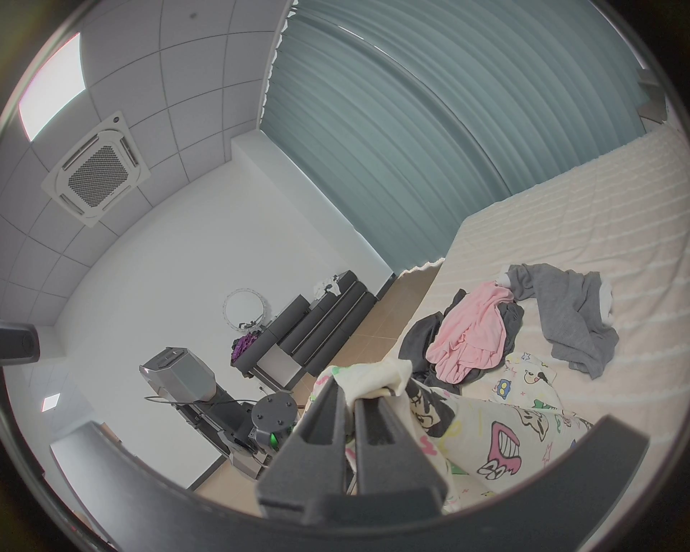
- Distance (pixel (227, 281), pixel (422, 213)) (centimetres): 223
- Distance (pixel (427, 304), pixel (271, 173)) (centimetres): 228
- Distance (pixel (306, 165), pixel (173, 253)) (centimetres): 197
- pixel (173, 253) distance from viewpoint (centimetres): 173
